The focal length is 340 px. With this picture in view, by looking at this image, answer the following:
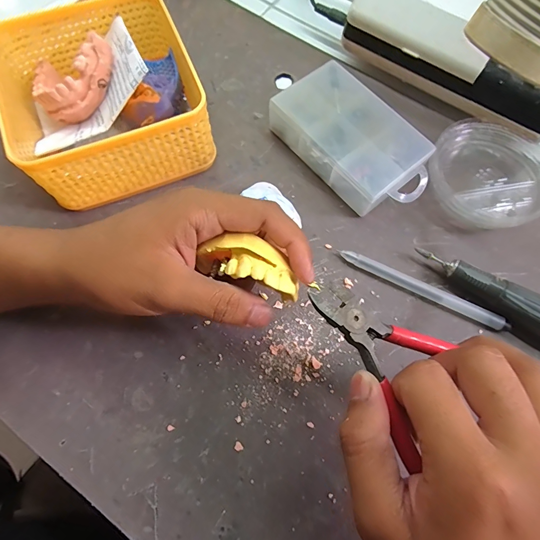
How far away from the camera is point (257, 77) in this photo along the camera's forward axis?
31.8 cm

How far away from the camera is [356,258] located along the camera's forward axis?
0.256 meters

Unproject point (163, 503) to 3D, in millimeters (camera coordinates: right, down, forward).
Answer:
(-65, 143, 209)

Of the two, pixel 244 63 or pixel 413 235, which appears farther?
pixel 244 63

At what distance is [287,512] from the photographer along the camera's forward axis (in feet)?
0.687

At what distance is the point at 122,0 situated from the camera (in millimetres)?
262

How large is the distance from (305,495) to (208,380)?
0.305 feet

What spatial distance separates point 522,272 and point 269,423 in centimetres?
22.1

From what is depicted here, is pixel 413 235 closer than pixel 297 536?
No

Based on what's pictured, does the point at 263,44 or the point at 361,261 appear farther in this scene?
the point at 263,44

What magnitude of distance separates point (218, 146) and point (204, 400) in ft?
0.662

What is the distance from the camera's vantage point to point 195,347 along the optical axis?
240mm

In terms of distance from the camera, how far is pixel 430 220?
27.5cm

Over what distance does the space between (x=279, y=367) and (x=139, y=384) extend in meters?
0.096

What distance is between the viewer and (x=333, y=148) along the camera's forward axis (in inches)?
10.43

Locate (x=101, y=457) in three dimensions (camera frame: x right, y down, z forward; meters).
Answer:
(-0.107, 0.119, 0.217)

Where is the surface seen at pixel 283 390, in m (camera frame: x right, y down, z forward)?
(0.009, 0.082, 0.232)

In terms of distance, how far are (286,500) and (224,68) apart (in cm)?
35.8

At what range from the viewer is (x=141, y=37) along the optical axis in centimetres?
29.3

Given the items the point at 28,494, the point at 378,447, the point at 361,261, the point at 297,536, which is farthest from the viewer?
the point at 28,494

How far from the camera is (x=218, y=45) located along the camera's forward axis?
13.08 inches

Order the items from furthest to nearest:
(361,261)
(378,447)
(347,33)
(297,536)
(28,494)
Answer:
(28,494) → (347,33) → (361,261) → (297,536) → (378,447)

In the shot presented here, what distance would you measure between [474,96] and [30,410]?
40.1cm
